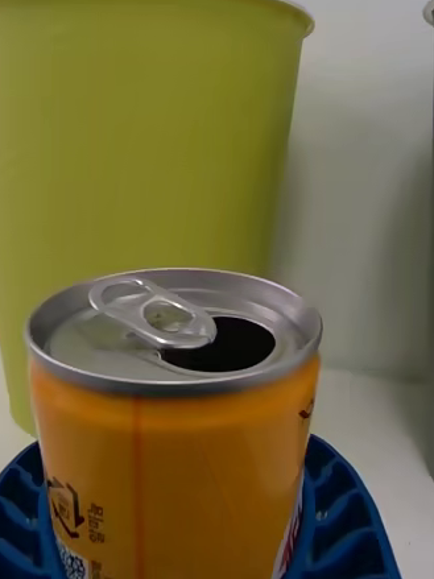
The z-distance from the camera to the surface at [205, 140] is 0.23 m.
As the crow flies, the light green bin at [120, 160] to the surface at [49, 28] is 0.06 m.
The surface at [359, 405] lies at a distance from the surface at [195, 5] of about 0.27 m.
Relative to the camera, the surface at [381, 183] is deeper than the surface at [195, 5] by 0.17 m.
